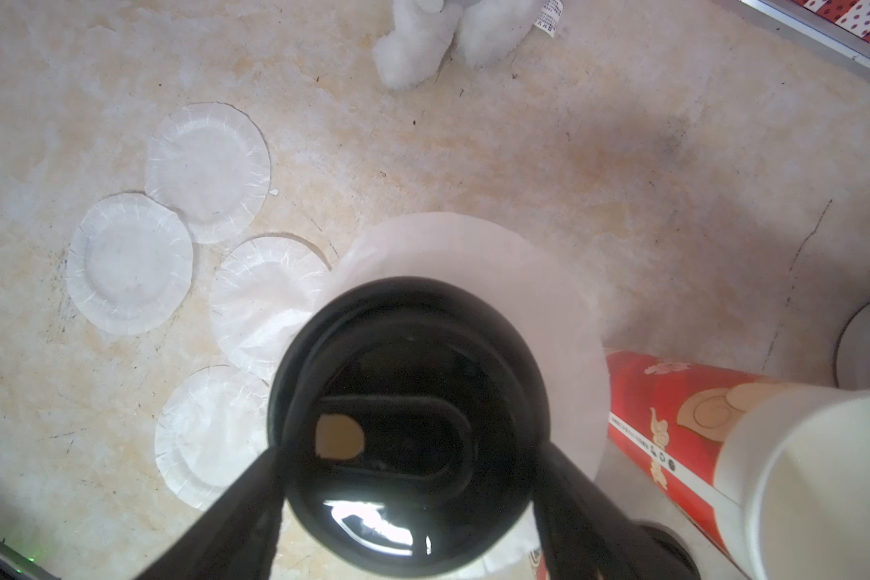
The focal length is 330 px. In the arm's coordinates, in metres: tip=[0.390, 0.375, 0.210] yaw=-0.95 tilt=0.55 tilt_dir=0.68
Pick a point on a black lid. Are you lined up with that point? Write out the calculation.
Black lid: pixel (409, 358)
Spot straight below the gripper: (407, 474)
Error right in the picture ≈ 0.001 m
Error up in the picture ≈ 0.031 m
Picture right, in the arm's axes = (cos(yaw), sin(yaw)) = (cos(-0.95), sin(-0.95)) = (0.582, -0.813)
Picture up, in the arm's axes = (-sin(yaw), cos(yaw)) = (0.813, 0.582)
Move = error right × picture right + error up × picture up = 0.001 × (0.582, -0.813) + 0.031 × (0.813, 0.582) = (0.026, 0.017) m
New position = tip + move = (0.390, 0.375) + (0.026, 0.017) = (0.416, 0.392) m
Distance to move = √(0.026² + 0.017²) = 0.031 m
Lined up (within 0.02 m)? 0.031 ≥ 0.02, so no
